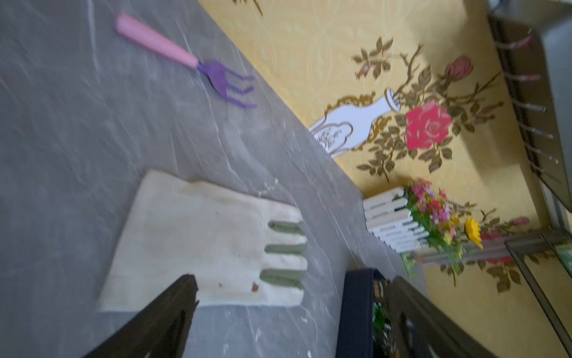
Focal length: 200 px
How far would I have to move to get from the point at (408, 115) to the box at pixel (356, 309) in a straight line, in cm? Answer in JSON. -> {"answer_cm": 42.7}
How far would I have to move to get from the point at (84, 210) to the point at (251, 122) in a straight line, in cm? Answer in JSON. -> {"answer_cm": 27.0}
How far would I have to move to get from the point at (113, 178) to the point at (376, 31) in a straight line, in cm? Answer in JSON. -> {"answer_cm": 49.2}
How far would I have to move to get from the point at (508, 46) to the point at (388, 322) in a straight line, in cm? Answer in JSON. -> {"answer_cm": 50.3}
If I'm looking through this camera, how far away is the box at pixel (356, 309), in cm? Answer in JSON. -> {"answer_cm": 35.1}
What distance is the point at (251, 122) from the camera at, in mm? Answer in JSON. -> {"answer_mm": 390}
